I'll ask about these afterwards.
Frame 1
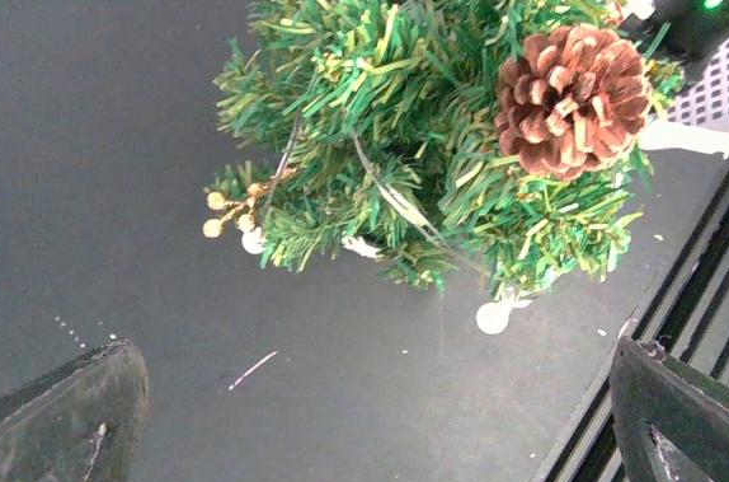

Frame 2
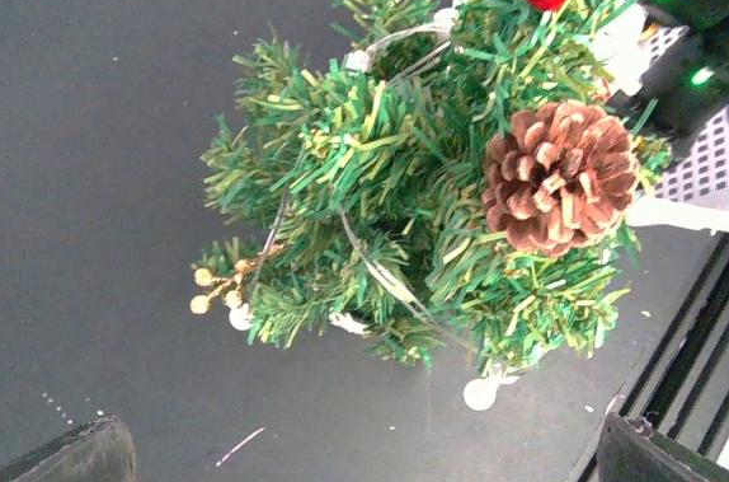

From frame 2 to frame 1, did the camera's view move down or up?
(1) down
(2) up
(1) down
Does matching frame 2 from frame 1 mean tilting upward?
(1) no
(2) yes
(2) yes
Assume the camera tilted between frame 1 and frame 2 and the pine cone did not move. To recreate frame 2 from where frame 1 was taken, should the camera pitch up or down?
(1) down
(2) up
(2) up
